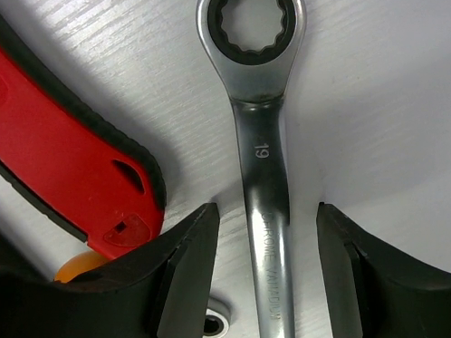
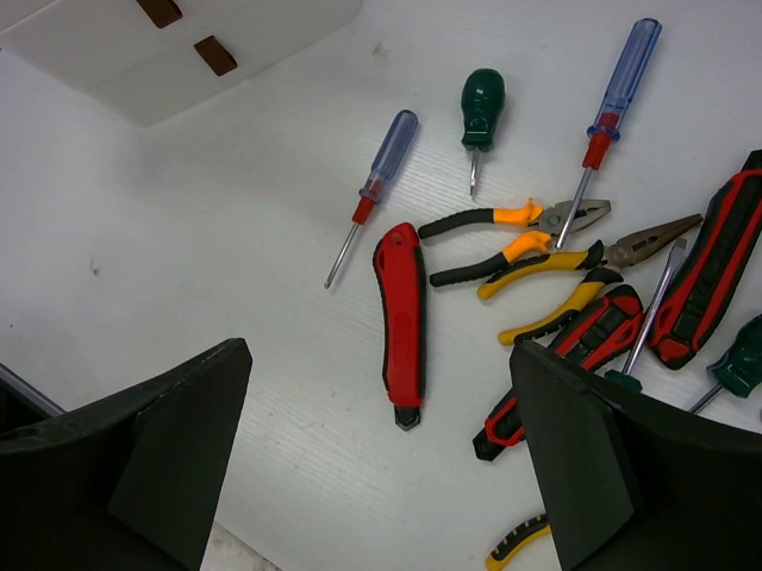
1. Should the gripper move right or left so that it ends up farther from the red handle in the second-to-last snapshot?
Right
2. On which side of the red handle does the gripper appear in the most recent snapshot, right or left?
Left
